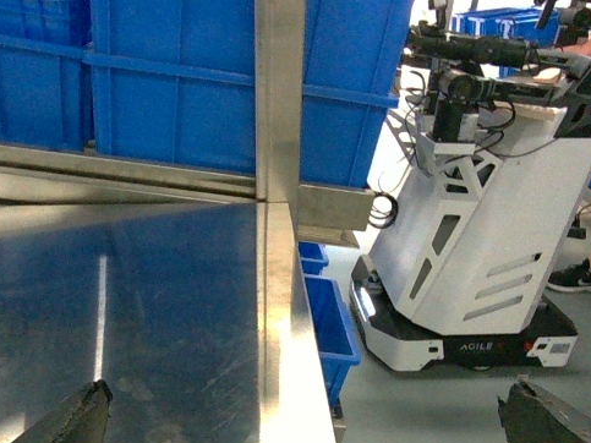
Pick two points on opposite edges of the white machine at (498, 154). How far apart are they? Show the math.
Physical size ≈ 90.6 cm
Edges: (451, 362), (524, 42)
Size in pixels = √((524 − 451)² + (362 − 42)²) = 328 px
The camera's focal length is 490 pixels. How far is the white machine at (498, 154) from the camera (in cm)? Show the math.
Distance = focal length × physical size ÷ size in pixels = 490 × 90.6 ÷ 328 = 135.3 cm
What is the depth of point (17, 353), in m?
0.434
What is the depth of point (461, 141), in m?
1.132
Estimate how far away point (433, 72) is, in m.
1.170
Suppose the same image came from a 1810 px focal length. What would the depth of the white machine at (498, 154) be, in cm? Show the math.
Distance = focal length × physical size ÷ size in pixels = 1810 × 90.6 ÷ 328 = 500.0 cm
